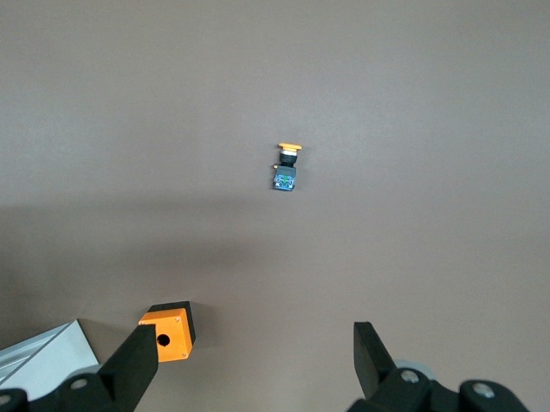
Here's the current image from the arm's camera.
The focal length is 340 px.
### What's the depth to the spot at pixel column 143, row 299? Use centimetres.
61.4

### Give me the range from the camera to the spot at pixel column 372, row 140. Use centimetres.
57.9

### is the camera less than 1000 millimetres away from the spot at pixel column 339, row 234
yes

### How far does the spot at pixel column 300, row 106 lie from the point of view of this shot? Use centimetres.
57.1

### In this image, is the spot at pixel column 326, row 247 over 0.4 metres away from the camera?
yes

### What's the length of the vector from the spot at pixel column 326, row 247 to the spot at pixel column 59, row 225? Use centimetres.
47.8

